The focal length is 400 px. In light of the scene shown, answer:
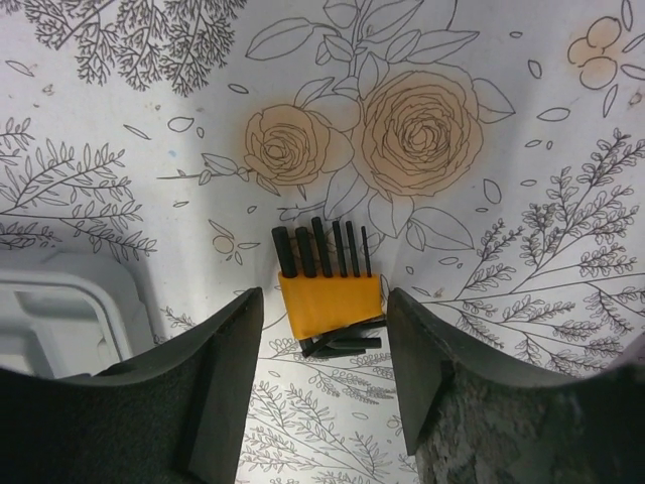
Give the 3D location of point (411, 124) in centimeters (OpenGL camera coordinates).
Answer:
(2.6, 3.7, -11.8)

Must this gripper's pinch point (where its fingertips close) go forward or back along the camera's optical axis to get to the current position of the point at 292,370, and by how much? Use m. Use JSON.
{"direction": "forward", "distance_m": 0.026}

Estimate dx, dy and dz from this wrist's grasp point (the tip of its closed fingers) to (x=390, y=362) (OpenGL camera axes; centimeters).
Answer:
(2.8, -3.1, -1.9)

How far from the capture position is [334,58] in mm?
111

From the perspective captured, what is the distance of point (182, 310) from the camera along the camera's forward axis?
16.1cm

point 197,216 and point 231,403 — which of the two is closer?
point 231,403

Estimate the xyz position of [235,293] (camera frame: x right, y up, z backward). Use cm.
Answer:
(-3.6, -1.9, -15.5)

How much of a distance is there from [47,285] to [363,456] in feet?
0.543

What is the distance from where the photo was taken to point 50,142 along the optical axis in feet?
0.421

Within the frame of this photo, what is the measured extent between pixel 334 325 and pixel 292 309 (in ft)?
0.055

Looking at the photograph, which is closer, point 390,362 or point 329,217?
point 329,217

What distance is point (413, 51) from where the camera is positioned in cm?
10.8

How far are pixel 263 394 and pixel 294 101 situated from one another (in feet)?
0.436

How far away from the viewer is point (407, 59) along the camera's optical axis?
4.31 inches

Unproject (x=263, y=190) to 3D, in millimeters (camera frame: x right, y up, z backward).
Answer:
(-21, 19, -132)

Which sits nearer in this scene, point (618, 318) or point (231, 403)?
point (231, 403)

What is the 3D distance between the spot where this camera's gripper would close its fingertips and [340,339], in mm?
19

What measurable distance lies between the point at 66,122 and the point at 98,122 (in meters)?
0.011

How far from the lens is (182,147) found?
0.126m

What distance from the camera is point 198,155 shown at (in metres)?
0.128

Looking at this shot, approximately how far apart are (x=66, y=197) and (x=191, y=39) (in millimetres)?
73

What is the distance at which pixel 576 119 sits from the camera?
11.4 centimetres

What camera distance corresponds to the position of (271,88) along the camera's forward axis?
116 mm

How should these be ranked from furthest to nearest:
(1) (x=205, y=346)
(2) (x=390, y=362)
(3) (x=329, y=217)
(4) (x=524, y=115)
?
(2) (x=390, y=362) > (3) (x=329, y=217) > (4) (x=524, y=115) > (1) (x=205, y=346)

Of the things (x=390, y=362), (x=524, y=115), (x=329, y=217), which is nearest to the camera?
(x=524, y=115)

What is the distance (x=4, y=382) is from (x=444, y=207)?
121 mm

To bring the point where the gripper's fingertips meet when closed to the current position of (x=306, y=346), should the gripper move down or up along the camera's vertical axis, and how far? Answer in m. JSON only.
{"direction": "down", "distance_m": 0.021}
